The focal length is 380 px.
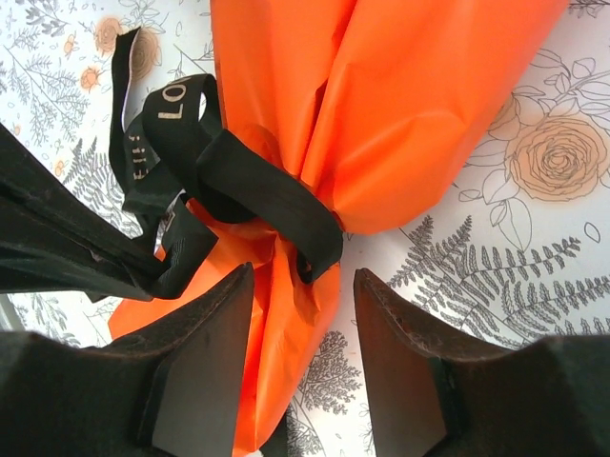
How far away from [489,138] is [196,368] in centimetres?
17.0

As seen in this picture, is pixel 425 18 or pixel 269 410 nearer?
pixel 425 18

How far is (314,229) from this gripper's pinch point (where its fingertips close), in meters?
0.019

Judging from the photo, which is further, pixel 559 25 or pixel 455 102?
pixel 559 25

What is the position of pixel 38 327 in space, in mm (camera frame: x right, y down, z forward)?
(-237, 88, 327)

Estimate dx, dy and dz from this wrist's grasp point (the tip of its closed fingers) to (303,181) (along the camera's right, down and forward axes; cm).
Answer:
(0.0, -3.9, 1.2)

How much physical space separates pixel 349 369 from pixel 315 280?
7.4cm

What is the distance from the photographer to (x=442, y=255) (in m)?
0.188

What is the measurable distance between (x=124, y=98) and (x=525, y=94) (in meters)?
0.272

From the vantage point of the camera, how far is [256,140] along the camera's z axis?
173mm

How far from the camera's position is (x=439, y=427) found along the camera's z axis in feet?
0.198

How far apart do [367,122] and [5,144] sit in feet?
0.388

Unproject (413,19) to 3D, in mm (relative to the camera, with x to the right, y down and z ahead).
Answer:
(35, -68, 122)

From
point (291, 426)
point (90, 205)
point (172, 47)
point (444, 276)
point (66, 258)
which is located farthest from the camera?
point (90, 205)

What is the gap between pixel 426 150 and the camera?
0.139 metres

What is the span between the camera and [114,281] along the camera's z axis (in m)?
0.129

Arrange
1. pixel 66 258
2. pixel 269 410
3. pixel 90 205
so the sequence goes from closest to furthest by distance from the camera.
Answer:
pixel 66 258, pixel 269 410, pixel 90 205

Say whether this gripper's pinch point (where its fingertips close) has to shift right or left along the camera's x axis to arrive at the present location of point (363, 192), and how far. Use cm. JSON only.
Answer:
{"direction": "right", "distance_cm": 2.5}

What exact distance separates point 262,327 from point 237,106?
0.100 meters

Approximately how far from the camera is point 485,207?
7.13 inches

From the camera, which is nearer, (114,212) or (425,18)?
(425,18)

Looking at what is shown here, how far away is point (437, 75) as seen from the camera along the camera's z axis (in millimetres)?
127

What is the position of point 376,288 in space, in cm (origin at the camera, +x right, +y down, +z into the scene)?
(2.2, 1.9, 11.5)

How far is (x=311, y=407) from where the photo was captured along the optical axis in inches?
8.46

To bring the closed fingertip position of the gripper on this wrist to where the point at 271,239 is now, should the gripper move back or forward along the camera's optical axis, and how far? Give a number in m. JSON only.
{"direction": "forward", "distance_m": 0.028}

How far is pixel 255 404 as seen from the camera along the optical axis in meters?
0.160

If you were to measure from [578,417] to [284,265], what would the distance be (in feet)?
0.436
